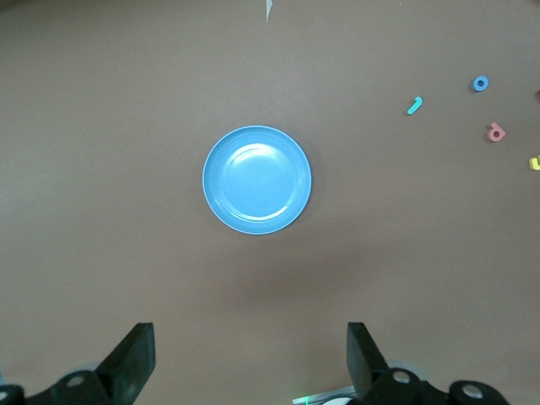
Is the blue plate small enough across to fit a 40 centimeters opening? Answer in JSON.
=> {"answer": true}
